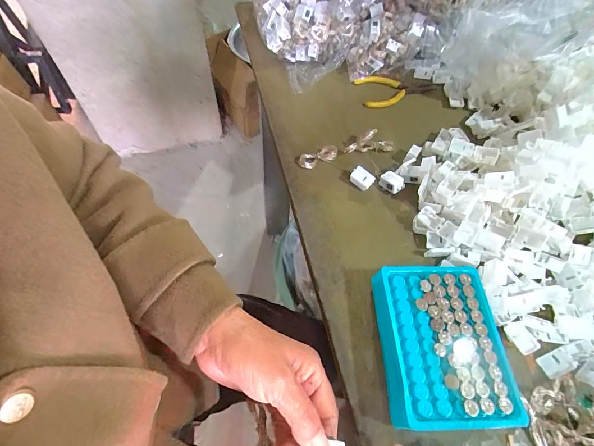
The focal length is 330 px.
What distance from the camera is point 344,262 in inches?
13.57

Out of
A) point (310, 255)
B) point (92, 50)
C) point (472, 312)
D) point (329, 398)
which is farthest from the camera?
point (92, 50)

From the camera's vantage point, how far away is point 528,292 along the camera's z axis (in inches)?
12.59

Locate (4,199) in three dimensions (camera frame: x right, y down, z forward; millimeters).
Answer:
(-149, -12, 167)

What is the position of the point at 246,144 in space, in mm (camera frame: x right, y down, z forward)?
(-204, -317, 1329)

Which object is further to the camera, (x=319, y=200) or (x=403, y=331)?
(x=319, y=200)

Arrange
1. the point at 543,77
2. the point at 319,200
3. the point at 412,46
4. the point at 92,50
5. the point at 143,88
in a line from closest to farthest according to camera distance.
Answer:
the point at 319,200
the point at 543,77
the point at 412,46
the point at 92,50
the point at 143,88

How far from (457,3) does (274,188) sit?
0.568 meters

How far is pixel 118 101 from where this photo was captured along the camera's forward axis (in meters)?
1.050

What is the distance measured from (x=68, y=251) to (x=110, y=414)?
0.317 ft

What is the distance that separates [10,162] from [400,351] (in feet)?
0.963

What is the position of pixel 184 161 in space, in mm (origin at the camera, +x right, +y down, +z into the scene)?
(-431, -236, 1261)

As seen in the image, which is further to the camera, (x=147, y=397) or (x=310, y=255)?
(x=310, y=255)

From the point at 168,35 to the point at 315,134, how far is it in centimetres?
76.1

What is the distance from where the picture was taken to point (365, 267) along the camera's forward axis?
0.344 metres

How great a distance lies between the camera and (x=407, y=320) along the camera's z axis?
0.288m

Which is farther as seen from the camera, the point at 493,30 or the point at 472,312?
the point at 493,30

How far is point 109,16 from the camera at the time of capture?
2.817ft

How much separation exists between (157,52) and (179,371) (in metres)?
0.956

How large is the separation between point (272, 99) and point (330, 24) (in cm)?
12.8

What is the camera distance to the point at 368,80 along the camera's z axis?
491mm

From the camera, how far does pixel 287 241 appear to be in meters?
0.916

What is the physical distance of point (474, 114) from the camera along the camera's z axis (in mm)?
463
